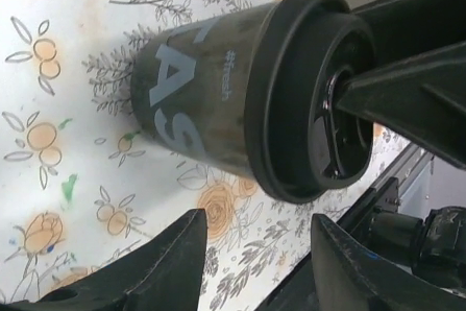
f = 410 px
1. Looking at this shot, are the fingertips on the right side of the black lid?
No
2. Pretend the robot grabs the black lid and brings it to the black coffee cup. Does the gripper carry it left or right in the frame?
Left
3. Quick one: in the image, is the black lid down or up from the black coffee cup?
Down
